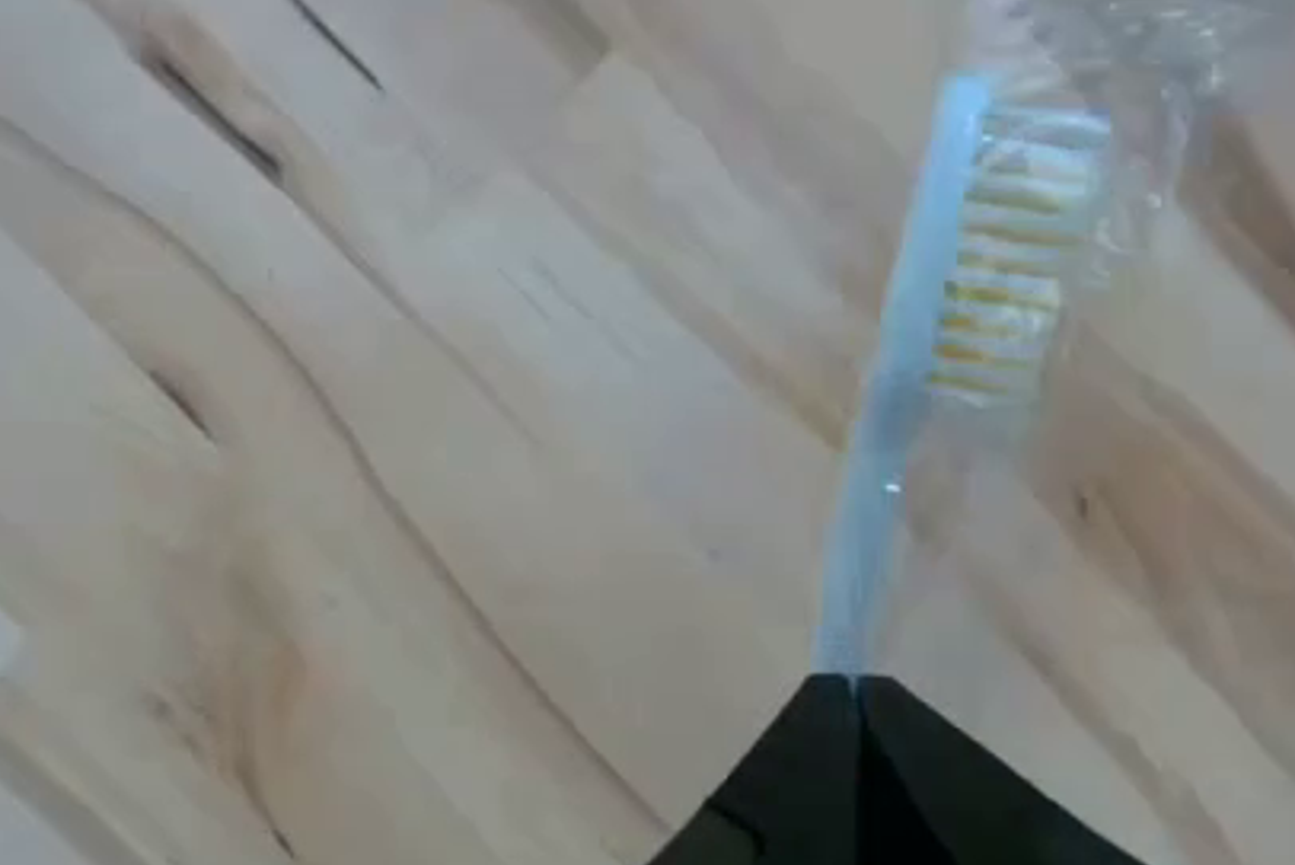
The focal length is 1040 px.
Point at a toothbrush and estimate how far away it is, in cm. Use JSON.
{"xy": [996, 231], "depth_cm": 15.7}
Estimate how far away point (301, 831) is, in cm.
16.7
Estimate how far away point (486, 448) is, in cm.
16.2
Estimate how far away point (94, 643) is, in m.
0.17
